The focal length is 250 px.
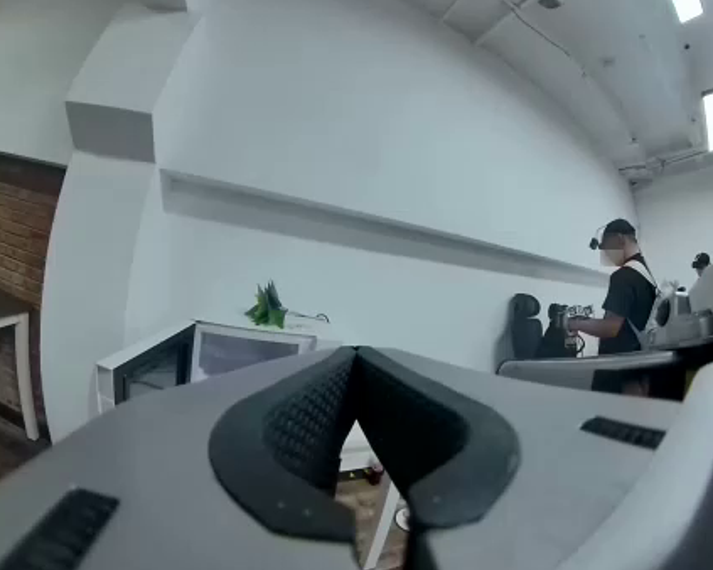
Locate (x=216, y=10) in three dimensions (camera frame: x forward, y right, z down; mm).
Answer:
(697, -721, -1305)

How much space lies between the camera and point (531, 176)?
1530mm

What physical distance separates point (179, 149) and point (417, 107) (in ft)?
3.930

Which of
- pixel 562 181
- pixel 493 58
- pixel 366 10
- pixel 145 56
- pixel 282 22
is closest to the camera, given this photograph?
pixel 145 56

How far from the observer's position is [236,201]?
1.027 meters

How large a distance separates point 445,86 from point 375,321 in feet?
4.835

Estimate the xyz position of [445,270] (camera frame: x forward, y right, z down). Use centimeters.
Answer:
(143.9, 51.7, -7.2)

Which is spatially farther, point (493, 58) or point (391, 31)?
point (493, 58)

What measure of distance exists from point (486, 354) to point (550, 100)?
97.91 inches

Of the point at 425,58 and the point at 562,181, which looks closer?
the point at 425,58

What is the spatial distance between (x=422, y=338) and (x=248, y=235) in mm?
1041

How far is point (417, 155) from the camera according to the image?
3.778 feet

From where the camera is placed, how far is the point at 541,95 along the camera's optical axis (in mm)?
1662

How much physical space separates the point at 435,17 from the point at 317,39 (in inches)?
44.11

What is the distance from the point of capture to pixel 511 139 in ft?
4.745

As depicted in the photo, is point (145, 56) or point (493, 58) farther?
point (493, 58)

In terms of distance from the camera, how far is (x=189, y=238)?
3.188 feet

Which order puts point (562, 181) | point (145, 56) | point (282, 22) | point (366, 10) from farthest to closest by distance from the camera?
1. point (562, 181)
2. point (366, 10)
3. point (282, 22)
4. point (145, 56)

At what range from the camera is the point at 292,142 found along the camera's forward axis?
930 millimetres

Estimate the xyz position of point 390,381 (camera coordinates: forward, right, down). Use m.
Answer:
(0.095, 0.012, 0.036)

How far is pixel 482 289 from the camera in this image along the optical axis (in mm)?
1558

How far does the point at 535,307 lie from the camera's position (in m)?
1.668

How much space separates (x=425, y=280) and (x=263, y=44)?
4.887ft
